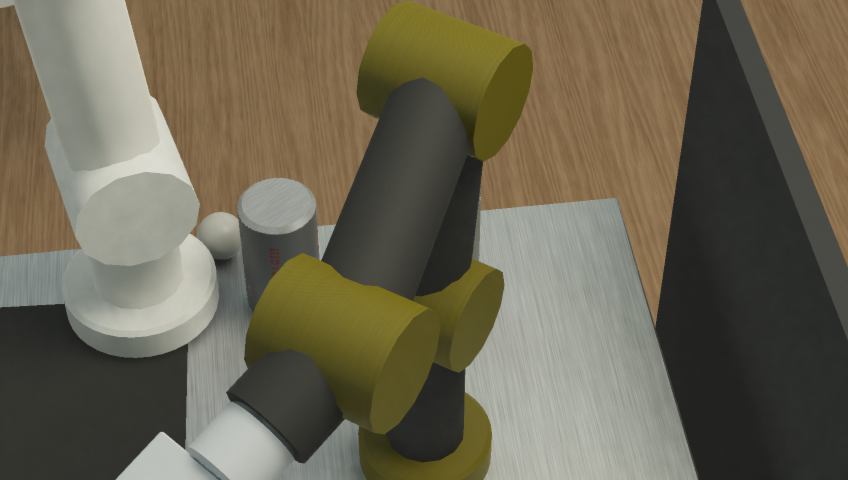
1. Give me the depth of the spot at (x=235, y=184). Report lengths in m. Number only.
2.70
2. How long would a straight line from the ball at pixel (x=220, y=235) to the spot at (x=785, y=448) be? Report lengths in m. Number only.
0.53
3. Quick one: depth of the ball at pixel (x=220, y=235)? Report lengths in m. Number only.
1.57
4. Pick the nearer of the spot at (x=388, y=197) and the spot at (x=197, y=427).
spot at (x=388, y=197)
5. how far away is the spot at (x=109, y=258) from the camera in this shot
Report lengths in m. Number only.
1.43
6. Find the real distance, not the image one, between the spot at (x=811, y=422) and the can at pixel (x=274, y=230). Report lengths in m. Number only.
0.46
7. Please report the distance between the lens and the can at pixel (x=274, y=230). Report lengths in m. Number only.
1.46
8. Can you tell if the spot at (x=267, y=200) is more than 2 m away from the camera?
no
